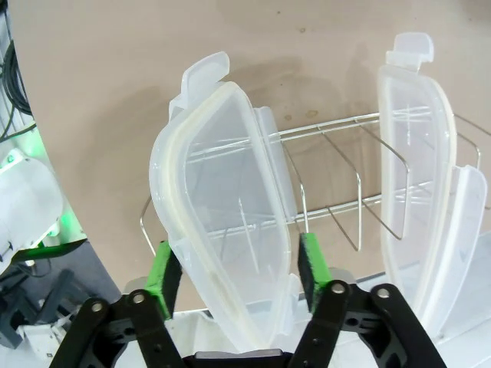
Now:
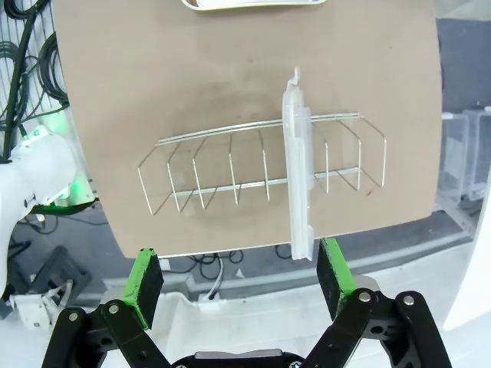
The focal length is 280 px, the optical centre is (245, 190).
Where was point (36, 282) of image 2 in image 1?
[45, 308]
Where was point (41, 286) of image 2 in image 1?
[50, 313]
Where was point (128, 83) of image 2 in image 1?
[113, 78]
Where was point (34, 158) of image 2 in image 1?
[7, 194]
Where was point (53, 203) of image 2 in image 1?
[41, 244]
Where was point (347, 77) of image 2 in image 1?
hidden
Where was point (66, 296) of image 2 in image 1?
hidden
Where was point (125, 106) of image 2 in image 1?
[111, 115]
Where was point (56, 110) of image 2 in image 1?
[29, 128]
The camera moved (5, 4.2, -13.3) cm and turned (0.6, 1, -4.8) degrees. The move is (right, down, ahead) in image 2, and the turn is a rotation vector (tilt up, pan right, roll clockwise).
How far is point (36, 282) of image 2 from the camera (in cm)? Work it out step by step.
In image 1: (45, 308)
Lens distortion: too large to triangulate
Depth ~ 134.1 cm
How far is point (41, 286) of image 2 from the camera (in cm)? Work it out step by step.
In image 1: (50, 313)
Lens distortion: too large to triangulate
Depth ~ 134.5 cm
